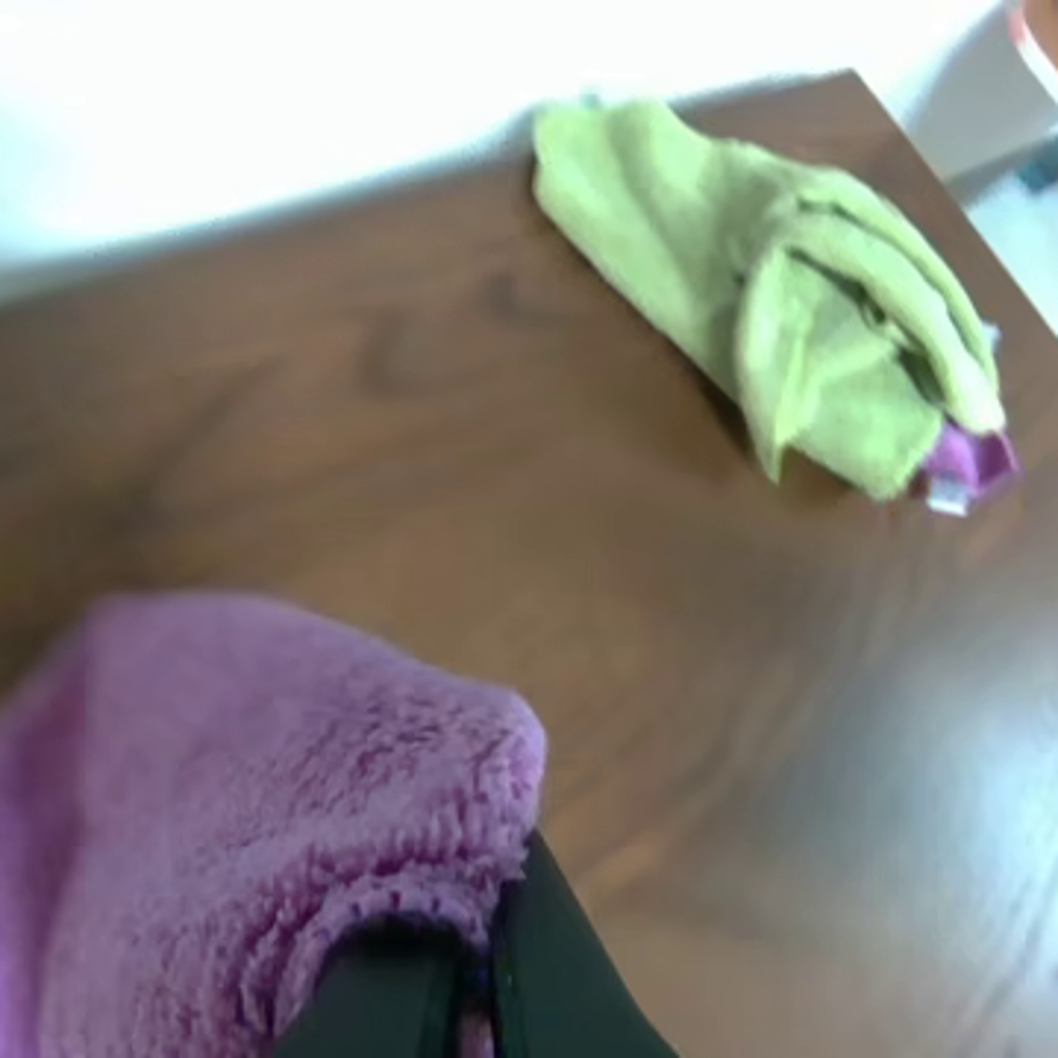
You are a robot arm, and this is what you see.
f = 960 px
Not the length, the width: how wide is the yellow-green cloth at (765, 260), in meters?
0.142 m or so.
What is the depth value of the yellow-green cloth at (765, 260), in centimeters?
Somewhere near 49.6 cm.
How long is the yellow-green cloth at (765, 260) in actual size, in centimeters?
About 26.9 cm, I think.
